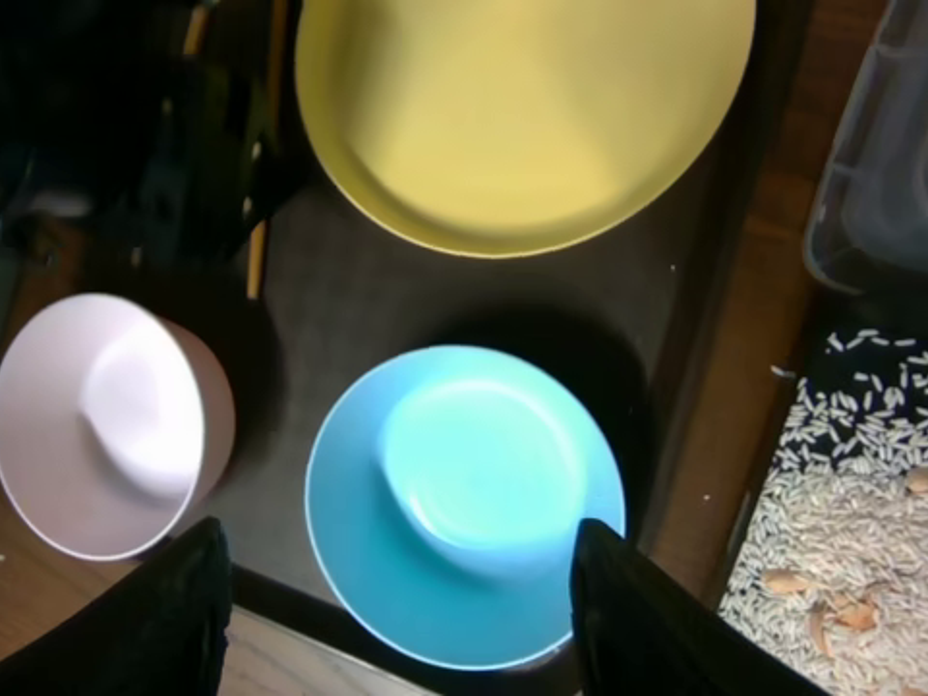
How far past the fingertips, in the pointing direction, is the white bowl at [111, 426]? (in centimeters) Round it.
21 cm along the approach axis.
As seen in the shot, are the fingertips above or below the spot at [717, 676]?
The fingertips appear above the spot at [717, 676] in the shot.
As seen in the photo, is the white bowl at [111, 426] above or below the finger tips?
In the photo, the white bowl at [111, 426] is above the finger tips.
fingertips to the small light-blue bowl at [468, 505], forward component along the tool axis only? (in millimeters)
Something like 145 mm.
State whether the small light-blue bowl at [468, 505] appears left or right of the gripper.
Going by the photo, right.
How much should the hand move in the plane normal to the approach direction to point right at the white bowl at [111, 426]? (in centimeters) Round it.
Aligning the claw with the white bowl at [111, 426] in the tool frame takes 15 cm to the left and 11 cm down.
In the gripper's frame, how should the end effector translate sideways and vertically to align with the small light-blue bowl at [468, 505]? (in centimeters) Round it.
You'd move 3 cm to the right and 10 cm down.
